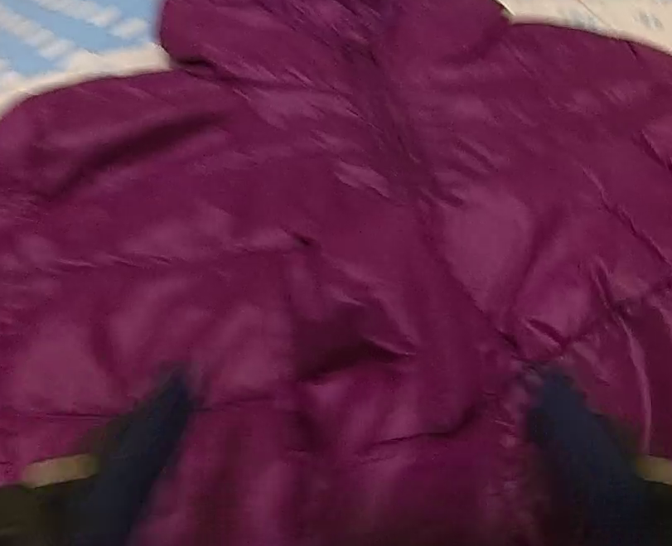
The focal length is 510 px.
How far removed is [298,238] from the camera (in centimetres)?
18.8

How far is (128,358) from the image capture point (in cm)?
16.0

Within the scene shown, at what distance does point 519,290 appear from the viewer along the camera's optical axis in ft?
0.550

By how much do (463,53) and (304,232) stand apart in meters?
0.149

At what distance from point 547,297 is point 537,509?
0.237ft

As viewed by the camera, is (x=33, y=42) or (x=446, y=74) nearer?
(x=446, y=74)

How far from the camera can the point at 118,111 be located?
22.7 centimetres

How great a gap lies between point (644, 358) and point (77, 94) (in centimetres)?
27.6

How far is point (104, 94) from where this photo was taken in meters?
0.234

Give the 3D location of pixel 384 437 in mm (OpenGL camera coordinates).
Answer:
(13, -47, -139)

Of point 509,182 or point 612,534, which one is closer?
point 612,534

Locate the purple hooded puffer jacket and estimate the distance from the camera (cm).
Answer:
(359, 238), 18.7 cm

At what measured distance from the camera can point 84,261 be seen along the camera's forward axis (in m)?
0.182

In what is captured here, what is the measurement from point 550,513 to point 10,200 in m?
0.241

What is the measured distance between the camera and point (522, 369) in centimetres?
15.1

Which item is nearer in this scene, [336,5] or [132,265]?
[132,265]

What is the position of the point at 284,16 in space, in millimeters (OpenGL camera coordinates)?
(-34, 162, -298)

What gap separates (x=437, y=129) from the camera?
22.5cm
